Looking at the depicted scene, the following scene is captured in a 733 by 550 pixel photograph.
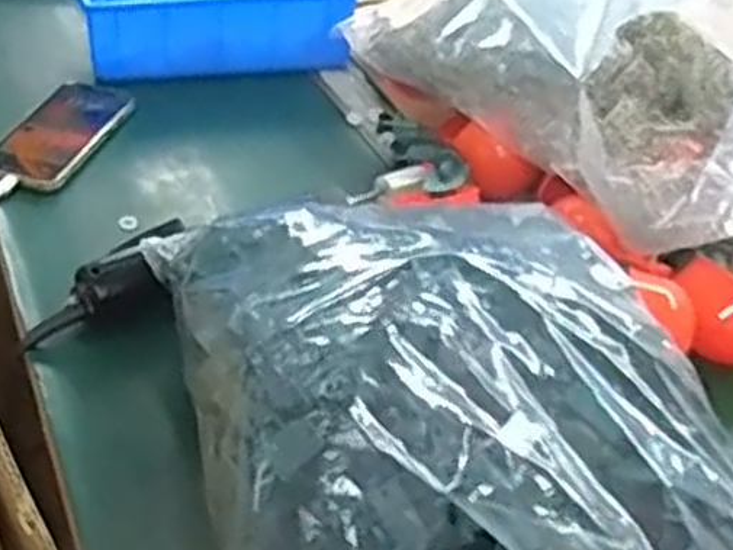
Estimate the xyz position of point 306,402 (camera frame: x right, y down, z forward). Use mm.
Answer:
(-29, 59, 484)

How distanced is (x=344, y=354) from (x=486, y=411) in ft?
0.217

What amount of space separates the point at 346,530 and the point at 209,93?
1.752 feet

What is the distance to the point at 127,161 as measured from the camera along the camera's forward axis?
806 millimetres

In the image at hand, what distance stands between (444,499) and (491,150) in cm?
37.8

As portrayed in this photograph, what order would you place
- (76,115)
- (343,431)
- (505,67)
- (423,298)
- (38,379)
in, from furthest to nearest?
1. (76,115)
2. (505,67)
3. (38,379)
4. (423,298)
5. (343,431)

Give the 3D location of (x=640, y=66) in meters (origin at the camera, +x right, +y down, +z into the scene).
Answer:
(0.185, -0.149, 0.785)

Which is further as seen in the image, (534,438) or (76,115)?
(76,115)

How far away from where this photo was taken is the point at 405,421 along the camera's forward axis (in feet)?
1.530

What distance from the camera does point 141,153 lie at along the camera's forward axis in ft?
2.677

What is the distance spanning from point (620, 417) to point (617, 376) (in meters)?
0.027

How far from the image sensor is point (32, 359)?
61.3 cm

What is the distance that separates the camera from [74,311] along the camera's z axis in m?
0.626

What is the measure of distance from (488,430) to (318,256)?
135mm

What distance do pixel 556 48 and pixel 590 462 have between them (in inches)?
13.71

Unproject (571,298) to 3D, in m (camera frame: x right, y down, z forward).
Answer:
(0.094, 0.010, 0.536)

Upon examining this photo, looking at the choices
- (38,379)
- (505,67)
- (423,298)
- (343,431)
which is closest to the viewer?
(343,431)

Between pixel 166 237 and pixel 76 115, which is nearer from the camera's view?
pixel 166 237

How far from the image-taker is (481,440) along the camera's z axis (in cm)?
47.0

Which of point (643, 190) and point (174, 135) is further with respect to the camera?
point (174, 135)

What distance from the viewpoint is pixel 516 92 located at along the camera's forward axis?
74.9cm

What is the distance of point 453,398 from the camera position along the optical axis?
481 mm

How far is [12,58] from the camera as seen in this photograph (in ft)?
3.112
